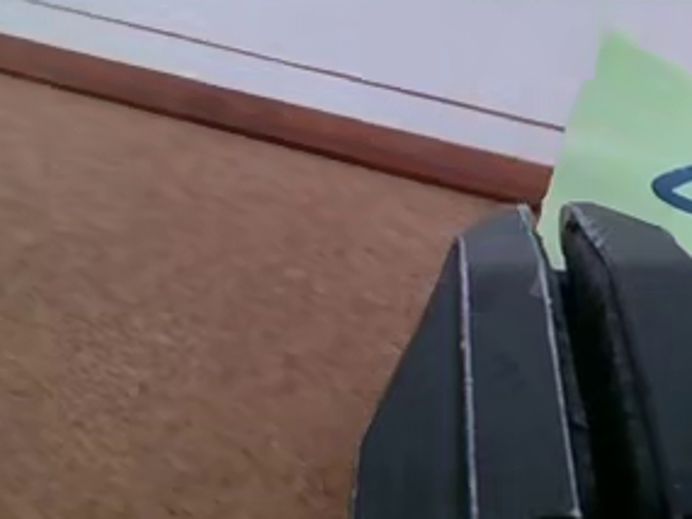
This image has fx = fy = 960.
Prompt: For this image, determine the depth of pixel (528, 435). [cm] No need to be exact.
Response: 6 cm

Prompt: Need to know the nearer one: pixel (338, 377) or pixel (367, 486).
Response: pixel (367, 486)

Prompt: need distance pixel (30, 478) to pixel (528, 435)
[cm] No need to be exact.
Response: 14 cm

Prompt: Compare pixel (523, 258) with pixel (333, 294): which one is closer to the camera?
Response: pixel (523, 258)

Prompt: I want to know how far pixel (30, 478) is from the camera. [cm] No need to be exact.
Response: 18 cm

